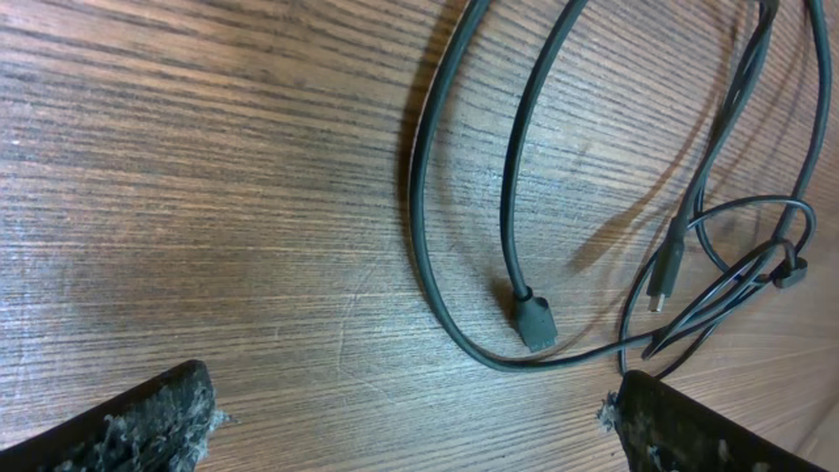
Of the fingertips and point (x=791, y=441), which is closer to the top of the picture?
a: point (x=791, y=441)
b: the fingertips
b
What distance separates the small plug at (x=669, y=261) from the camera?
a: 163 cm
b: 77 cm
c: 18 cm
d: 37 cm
c
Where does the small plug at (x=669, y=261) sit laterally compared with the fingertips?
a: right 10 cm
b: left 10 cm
a
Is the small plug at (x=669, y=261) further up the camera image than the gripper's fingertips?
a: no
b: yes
b
